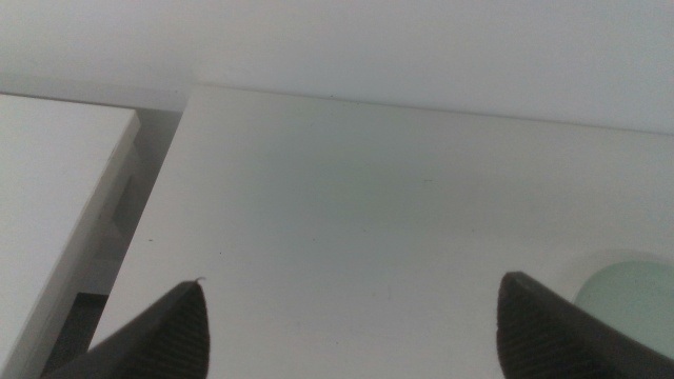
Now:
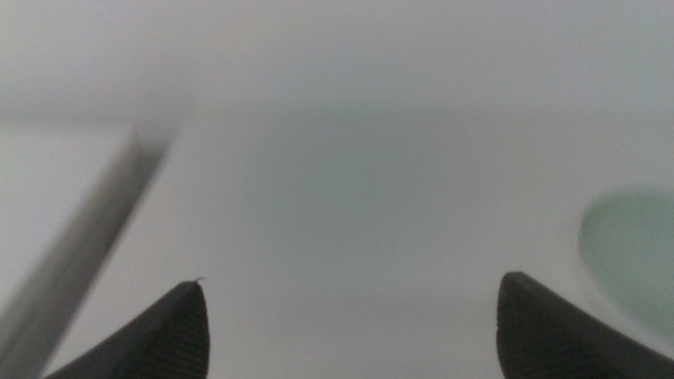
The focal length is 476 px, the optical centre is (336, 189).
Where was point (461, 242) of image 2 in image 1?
[457, 313]
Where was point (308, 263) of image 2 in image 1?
[309, 327]
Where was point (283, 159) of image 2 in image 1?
[292, 182]
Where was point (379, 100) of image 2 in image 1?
[396, 106]
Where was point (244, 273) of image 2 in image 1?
[249, 333]
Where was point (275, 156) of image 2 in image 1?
[284, 176]
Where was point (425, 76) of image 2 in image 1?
[449, 90]
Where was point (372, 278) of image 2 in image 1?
[368, 351]
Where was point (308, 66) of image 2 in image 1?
[325, 69]
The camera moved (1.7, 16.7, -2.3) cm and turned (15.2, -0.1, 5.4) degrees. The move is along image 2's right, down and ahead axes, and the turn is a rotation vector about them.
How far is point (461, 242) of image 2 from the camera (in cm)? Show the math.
Match in image 1: (457, 313)
Lens distortion: small
Without the rotation = (457, 313) rotated by (-15.2, 0.1, -5.4) degrees = (490, 447)
Parallax in y = 447 − 242 = 205 px
Pixels from centre = 447 − 189 = 258 px
Depth = (focal length × move down − pixels from centre × move ahead) / parallax = (476 × 16.7 − 258 × (-2.3)) / 205 = (7949.2 − (-593.4)) / 205 = 8542.6 / 205 = 41.7 cm
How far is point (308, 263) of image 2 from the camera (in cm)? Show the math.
Match in image 1: (309, 327)
Lens distortion: small
Without the rotation = (309, 327) rotated by (-15.2, 0.1, -5.4) degrees = (328, 481)
Parallax in y = 481 − 263 = 218 px
Pixels from centre = 481 − 189 = 292 px
Depth = (focal length × move down − pixels from centre × move ahead) / parallax = (476 × 16.7 − 292 × (-2.3)) / 218 = (7949.2 − (-671.6)) / 218 = 8620.8 / 218 = 39.5 cm
